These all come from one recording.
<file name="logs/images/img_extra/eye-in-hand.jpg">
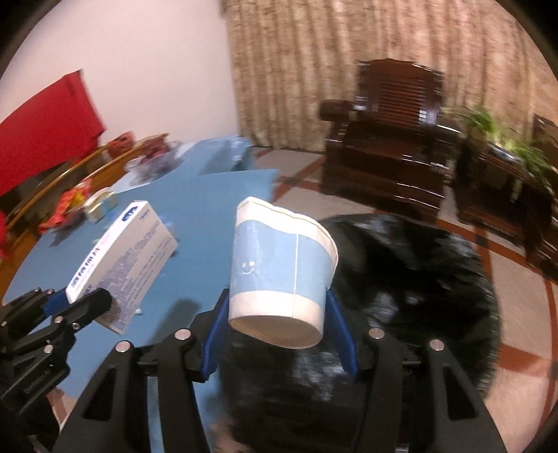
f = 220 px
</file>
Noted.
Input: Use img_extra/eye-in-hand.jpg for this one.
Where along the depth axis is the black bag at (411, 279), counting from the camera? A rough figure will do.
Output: 29 cm
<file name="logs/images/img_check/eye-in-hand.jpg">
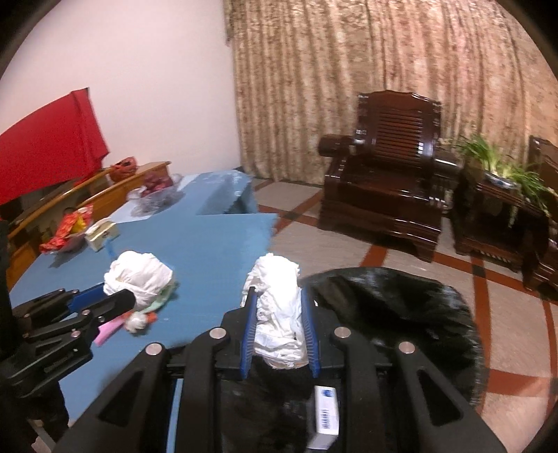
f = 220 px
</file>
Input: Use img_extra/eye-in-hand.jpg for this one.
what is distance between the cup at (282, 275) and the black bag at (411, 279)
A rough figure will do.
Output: 28 cm
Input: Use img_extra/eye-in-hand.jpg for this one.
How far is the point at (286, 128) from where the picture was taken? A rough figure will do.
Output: 216 cm
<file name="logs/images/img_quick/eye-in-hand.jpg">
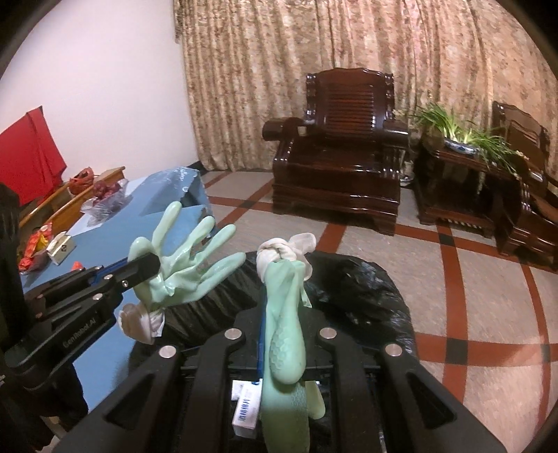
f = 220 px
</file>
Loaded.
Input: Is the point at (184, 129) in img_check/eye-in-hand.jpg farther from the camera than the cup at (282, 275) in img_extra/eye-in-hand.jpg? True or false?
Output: True
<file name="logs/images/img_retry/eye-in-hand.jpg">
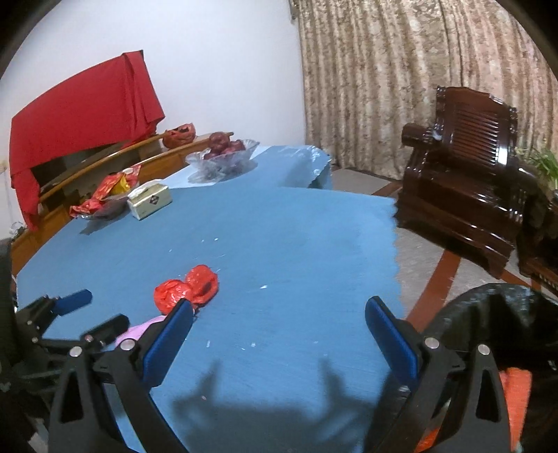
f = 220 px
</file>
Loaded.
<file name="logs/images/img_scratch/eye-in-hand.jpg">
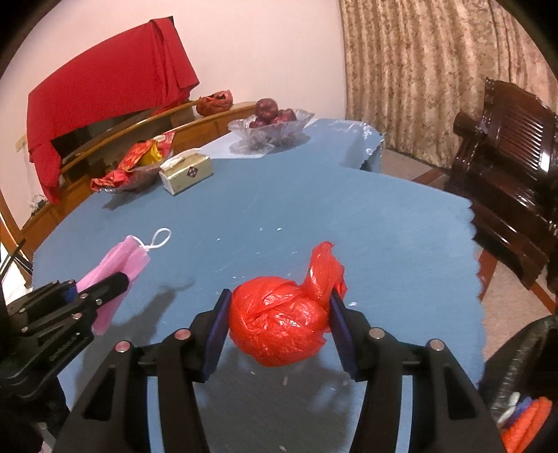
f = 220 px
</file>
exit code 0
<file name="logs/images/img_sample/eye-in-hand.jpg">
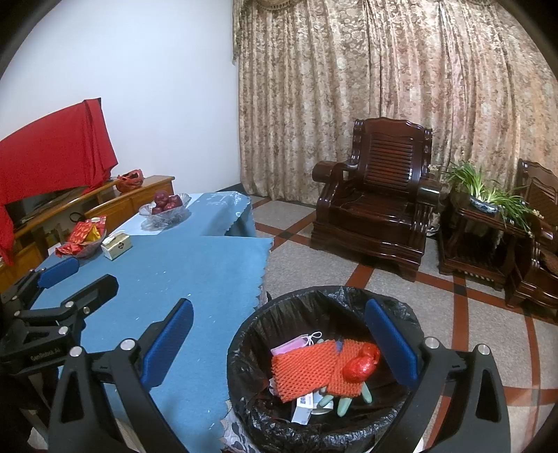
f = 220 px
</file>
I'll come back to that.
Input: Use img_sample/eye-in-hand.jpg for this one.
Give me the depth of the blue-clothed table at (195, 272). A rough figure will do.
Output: 57 cm
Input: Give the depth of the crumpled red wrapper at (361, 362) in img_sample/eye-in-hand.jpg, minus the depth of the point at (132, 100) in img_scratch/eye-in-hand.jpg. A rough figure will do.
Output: -54 cm
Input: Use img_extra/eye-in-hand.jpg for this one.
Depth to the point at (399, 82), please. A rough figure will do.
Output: 111 cm
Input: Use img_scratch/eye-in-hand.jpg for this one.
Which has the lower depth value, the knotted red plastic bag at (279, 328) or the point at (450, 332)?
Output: The knotted red plastic bag at (279, 328)
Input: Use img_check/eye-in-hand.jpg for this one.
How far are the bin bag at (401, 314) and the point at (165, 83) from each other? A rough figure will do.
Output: 240 cm
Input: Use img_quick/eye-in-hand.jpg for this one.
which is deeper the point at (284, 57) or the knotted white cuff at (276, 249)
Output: The point at (284, 57)
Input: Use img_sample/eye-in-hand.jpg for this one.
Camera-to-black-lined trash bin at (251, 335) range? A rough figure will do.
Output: 37 cm
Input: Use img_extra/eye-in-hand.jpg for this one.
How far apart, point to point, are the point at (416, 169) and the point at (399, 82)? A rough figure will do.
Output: 87 cm
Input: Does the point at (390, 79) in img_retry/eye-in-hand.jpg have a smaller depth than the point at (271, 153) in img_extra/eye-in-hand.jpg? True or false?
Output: True
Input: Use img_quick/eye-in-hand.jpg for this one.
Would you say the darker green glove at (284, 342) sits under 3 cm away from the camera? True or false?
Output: False
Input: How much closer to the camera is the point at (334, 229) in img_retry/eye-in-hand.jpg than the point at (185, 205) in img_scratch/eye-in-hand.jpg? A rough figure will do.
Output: 6 cm
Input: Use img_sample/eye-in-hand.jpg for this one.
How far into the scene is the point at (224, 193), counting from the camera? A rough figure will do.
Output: 122 cm
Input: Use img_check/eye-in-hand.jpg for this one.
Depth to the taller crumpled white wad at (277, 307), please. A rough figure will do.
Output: 11 cm
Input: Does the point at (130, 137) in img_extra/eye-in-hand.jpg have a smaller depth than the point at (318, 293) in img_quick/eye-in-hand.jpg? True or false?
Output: False
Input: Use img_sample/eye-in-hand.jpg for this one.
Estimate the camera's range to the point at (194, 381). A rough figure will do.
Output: 29 cm
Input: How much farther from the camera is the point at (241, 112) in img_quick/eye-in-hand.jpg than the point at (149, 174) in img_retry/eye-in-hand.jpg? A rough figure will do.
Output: 83 cm
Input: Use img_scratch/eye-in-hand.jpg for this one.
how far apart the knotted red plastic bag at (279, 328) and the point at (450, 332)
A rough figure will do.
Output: 19 cm
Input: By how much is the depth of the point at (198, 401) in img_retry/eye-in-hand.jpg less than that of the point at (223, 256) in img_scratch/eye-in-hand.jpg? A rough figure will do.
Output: 13 cm
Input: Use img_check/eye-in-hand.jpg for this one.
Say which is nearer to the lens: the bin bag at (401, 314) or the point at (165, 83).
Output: The bin bag at (401, 314)
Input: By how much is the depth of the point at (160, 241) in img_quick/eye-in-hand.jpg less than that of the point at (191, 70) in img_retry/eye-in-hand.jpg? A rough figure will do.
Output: 112 cm
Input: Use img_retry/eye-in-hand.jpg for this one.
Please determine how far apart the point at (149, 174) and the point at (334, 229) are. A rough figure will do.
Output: 125 cm
